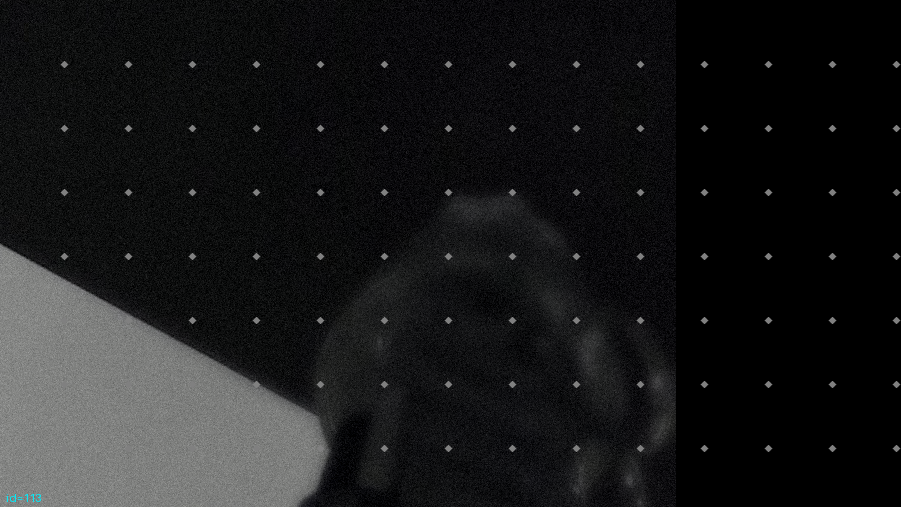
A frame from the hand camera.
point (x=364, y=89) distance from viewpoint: 12 in
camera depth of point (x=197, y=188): 13 in
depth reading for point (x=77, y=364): 14 in
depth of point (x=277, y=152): 13 in
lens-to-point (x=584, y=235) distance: 12 in
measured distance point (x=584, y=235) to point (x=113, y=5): 8 in
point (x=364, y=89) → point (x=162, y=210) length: 4 in
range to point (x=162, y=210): 13 in
